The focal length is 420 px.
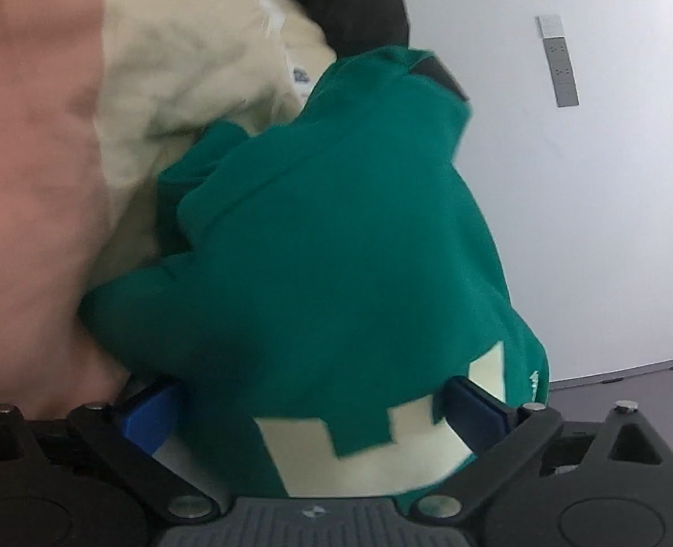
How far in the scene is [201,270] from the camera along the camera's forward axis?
115 millimetres

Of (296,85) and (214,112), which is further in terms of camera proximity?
(296,85)

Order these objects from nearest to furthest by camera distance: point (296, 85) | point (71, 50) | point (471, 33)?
point (71, 50), point (296, 85), point (471, 33)

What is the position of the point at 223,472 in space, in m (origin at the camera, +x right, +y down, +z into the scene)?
(-0.036, 0.064, 0.123)

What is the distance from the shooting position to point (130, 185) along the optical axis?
0.444 feet

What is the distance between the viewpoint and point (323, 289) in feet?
0.399

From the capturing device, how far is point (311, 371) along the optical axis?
0.121 meters

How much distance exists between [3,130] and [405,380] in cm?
13.7

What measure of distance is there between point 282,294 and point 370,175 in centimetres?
4.4

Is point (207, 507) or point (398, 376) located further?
point (398, 376)

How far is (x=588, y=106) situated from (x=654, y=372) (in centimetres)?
133.1

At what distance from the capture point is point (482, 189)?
1.557 metres

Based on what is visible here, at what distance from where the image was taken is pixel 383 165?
0.127 metres

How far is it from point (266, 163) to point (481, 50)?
5.132 feet

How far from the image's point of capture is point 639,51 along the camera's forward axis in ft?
3.847

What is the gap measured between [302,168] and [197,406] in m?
0.078

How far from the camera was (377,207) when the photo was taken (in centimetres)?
12.5

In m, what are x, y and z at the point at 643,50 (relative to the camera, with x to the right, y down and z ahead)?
(1.209, -0.881, 1.165)

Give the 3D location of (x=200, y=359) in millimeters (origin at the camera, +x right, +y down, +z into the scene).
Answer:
(-39, 25, 117)

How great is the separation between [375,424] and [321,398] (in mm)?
20

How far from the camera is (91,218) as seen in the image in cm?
11.4

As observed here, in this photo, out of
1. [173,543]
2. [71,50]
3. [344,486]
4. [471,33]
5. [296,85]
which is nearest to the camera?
[173,543]

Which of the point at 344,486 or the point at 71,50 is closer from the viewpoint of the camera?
the point at 71,50
